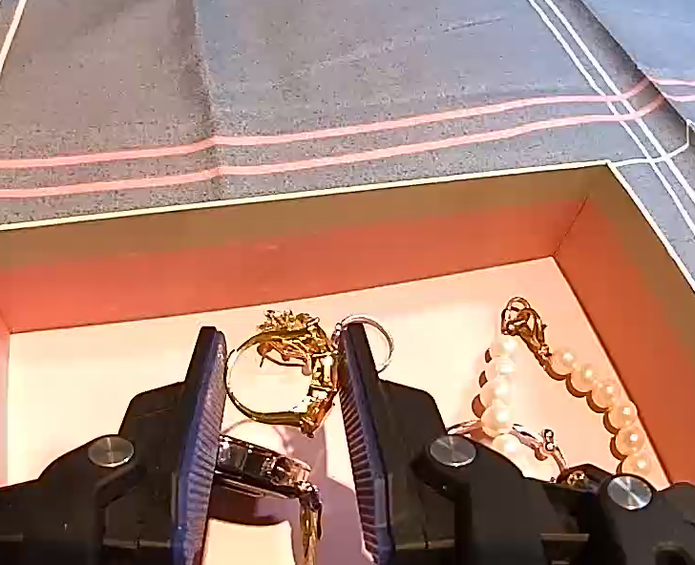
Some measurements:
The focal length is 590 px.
Which of the surface at x=684, y=460 and the surface at x=380, y=549 is at the front, depth-wise?
Answer:
It's the surface at x=380, y=549.
Which of the surface at x=56, y=322 and the surface at x=574, y=152 is at the front, depth-wise?
Answer:
It's the surface at x=56, y=322.
Which of the surface at x=543, y=94 and the surface at x=171, y=412 is at the front, depth-wise?
Answer:
It's the surface at x=171, y=412.
How far away does the surface at x=494, y=200 sit from the point where this was shot? Roughly is fine.
Answer:
About 7 inches.
How far does the surface at x=56, y=322 sit from the surface at x=574, y=152? Roughly is fine.
Answer:
I'd say 9 inches.
how far apart the surface at x=380, y=549 and the surface at x=494, y=200
Roughly is fine.
Answer:
Best guess: 5 inches.
